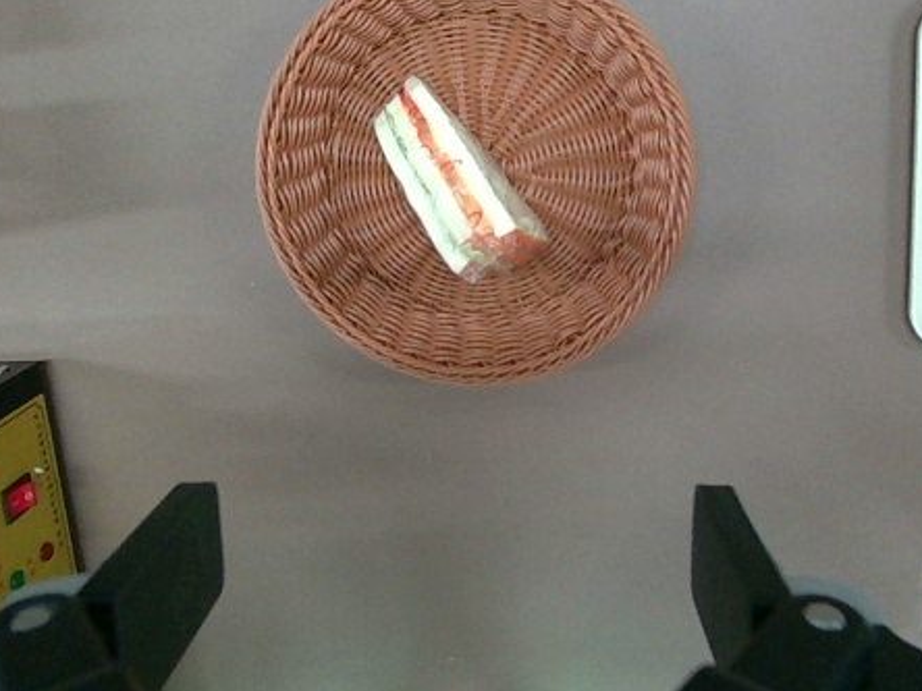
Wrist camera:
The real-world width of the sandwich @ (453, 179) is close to 2.3 inches.
